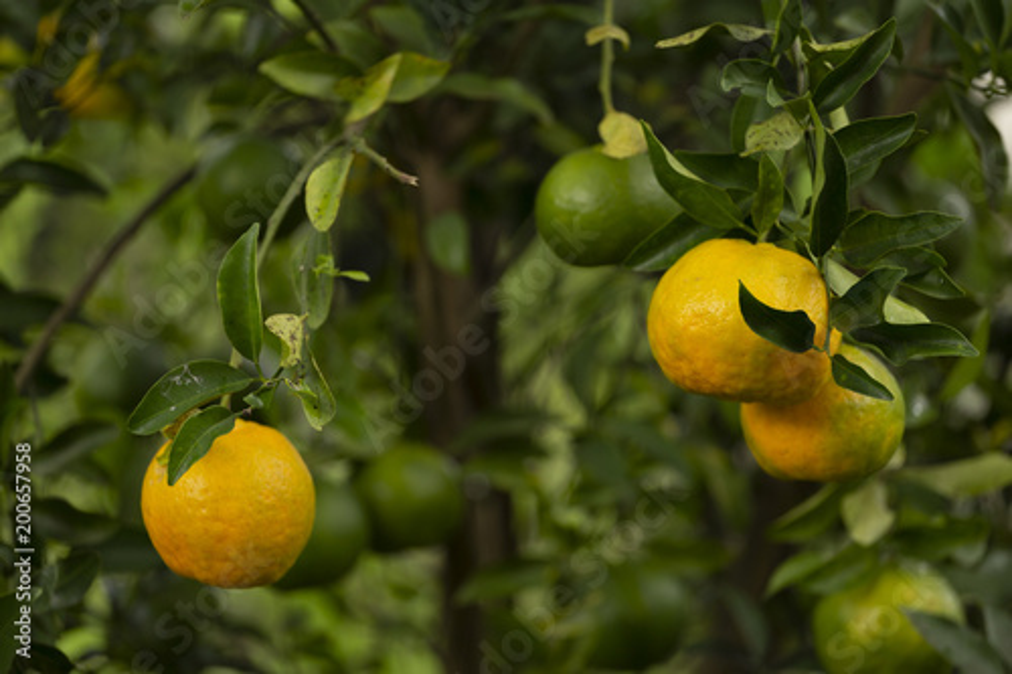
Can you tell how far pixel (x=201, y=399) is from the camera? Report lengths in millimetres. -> roughly 607 mm
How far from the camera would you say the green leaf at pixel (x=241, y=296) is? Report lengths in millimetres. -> roughly 623 mm
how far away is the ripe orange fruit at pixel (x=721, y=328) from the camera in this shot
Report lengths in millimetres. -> roughly 589 mm
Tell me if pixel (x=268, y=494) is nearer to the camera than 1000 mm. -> yes
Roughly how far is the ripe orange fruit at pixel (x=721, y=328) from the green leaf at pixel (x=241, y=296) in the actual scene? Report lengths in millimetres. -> roughly 192 mm
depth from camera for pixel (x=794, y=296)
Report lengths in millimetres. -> roughly 584 mm
